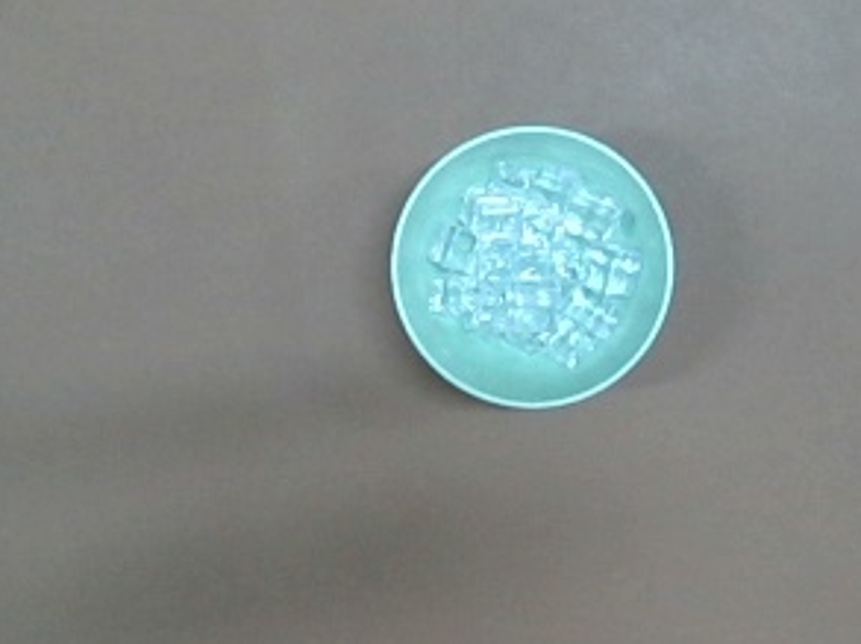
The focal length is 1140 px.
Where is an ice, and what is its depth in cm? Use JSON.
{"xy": [539, 257], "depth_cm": 57.3}
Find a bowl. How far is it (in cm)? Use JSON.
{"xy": [439, 336], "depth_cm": 56.7}
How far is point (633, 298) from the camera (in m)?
0.57
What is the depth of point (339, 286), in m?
0.60
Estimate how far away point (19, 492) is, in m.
0.60
